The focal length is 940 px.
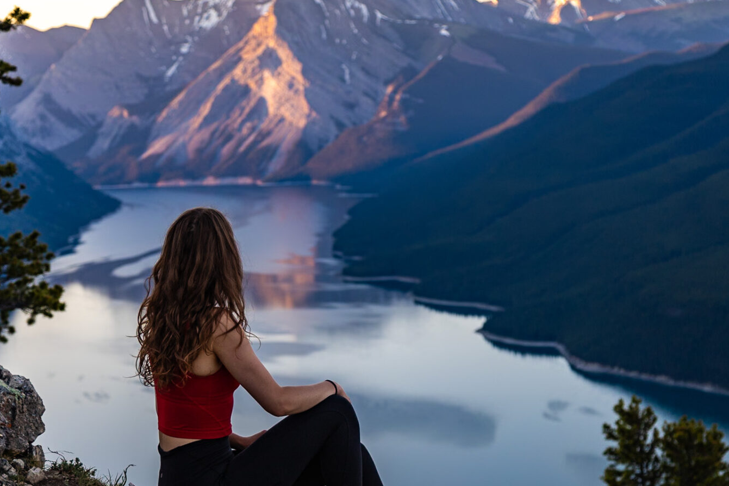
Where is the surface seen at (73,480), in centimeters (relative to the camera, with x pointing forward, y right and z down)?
(781, -239, 196)

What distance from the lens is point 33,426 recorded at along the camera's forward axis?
8309mm

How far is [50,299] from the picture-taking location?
2139 cm

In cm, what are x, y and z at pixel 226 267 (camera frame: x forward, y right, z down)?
(639, -93, 17)

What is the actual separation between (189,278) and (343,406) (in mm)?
1439

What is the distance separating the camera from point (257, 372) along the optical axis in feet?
20.5

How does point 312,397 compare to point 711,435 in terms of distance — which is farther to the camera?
point 711,435

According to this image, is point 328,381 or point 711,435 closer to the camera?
point 328,381

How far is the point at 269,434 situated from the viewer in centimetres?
675

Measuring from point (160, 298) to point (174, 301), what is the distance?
0.15m

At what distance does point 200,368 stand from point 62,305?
54.8 ft

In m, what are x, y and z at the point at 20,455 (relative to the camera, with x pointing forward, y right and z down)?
(8.06, -2.91, 1.81)

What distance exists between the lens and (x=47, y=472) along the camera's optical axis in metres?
7.90

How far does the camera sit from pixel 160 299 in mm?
6460

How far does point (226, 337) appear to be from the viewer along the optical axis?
6.26 metres

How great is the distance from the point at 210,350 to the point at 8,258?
16.5 metres

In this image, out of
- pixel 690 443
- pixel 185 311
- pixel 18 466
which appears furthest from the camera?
pixel 690 443

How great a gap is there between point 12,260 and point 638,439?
21712mm

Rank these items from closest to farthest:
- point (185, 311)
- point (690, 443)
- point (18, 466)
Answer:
point (185, 311), point (18, 466), point (690, 443)

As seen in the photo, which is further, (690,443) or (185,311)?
(690,443)

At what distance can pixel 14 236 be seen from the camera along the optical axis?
21.9m

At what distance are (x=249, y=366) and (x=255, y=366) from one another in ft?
0.12

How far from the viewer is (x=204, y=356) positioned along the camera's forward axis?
6347mm
